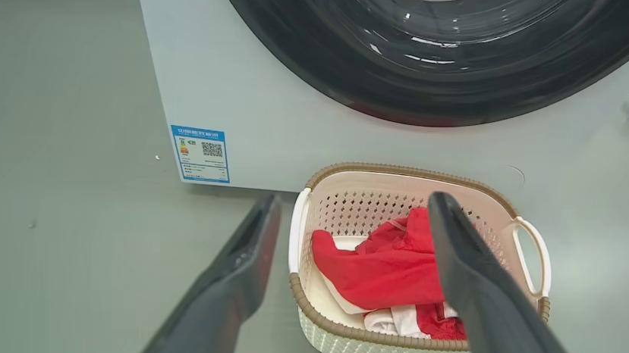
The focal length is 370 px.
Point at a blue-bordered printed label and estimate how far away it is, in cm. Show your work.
Location: (200, 143)
Opposite edges: (178, 156), (226, 152)
Size in the image = sqrt((226 - 178)^2 + (156 - 152)^2) = 48 px
Actual size ≈ 7.2 cm
Depth = focal length * actual size / size in the image = 370 * 7.2 / 48 = 55.5 cm
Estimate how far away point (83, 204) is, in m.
0.550
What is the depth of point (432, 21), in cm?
41.2
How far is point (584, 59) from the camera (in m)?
0.420
